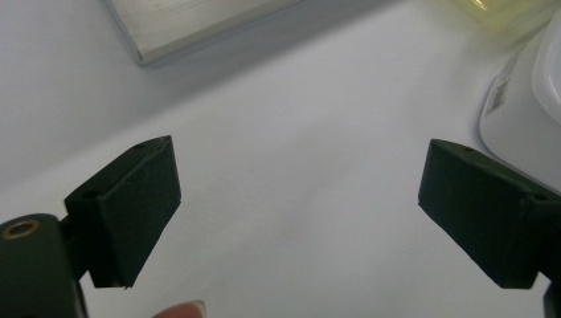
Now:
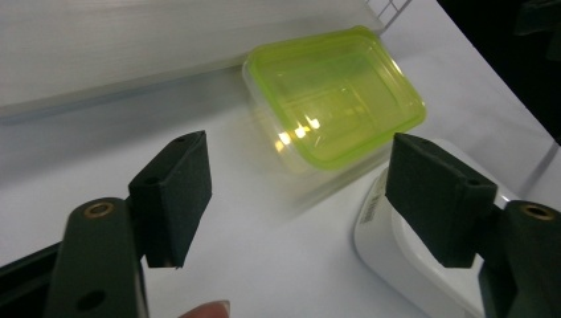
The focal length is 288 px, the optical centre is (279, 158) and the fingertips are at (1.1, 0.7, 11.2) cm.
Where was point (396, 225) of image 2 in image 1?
[538, 90]
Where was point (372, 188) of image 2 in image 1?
[496, 79]
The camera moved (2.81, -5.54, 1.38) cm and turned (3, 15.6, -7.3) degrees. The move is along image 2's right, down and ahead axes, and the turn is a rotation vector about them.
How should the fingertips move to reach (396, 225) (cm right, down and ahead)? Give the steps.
Same point in image 1: (538, 90)
Lens distortion: small
Without the rotation = (538, 90) rotated by (-3, -15.6, 7.3) degrees = (425, 139)
Shift in y = 139 - 225 = -86 px
Pixels from centre = 139 - 158 = -19 px
Depth = (focal length * move down - pixels from centre * move ahead) / shift = (288 * (-5.54) - (-19) * 1.38) / (-86) = (-1595.52 - (-26.22)) / (-86) = -1569.3 / (-86) = 18.2 cm
Right of the camera = (x - centre x) * depth / focal length = (396 - 279) * 18.2 / 288 = 7.4 cm
Down from the camera = (y - centre y) * depth / focal length = (225 - 158) * 18.2 / 288 = 4.2 cm
From the fingertips = (right, down, depth) - fingertips = (7.4, 4.2, 18.2) - (1.1, 0.7, 11.2) = (6.3, 3.5, 7.0) cm
Between the fingers? no
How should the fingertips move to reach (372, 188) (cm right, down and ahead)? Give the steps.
Same point in image 1: (496, 79)
Lens distortion: small
Without the rotation = (496, 79) rotated by (-3, -15.6, 7.3) degrees = (396, 124)
Shift in y = 124 - 188 = -64 px
Pixels from centre = 124 - 158 = -34 px
Depth = (focal length * move down - pixels from centre * move ahead) / shift = (288 * (-5.54) - (-34) * 1.38) / (-64) = (-1595.52 - (-46.92)) / (-64) = -1548.6 / (-64) = 24.2 cm
Right of the camera = (x - centre x) * depth / focal length = (372 - 279) * 24.2 / 288 = 7.8 cm
Down from the camera = (y - centre y) * depth / focal length = (188 - 158) * 24.2 / 288 = 2.5 cm
From the fingertips = (right, down, depth) - fingertips = (7.8, 2.5, 24.2) - (1.1, 0.7, 11.2) = (6.7, 1.8, 13.0) cm
Between the fingers? no
